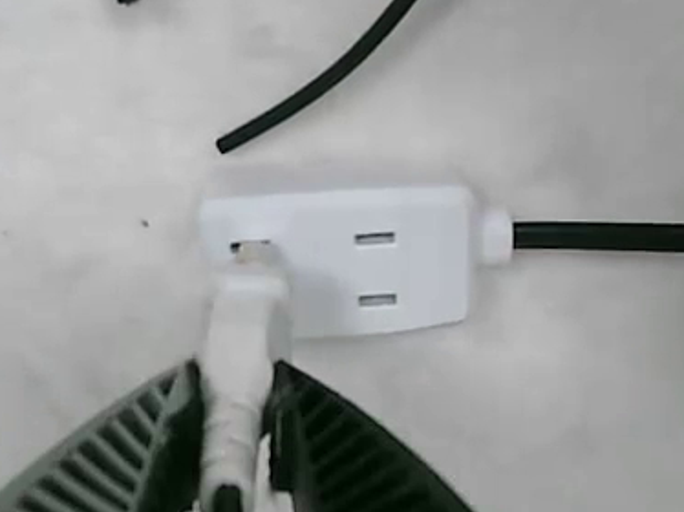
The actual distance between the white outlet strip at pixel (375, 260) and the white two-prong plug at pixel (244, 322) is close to 4.2 cm.
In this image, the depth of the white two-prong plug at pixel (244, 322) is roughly 13.1 cm.
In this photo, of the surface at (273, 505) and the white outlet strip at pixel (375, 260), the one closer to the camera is the white outlet strip at pixel (375, 260).
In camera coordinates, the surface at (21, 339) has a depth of 17.5 cm.
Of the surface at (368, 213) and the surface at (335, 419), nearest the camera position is the surface at (335, 419).
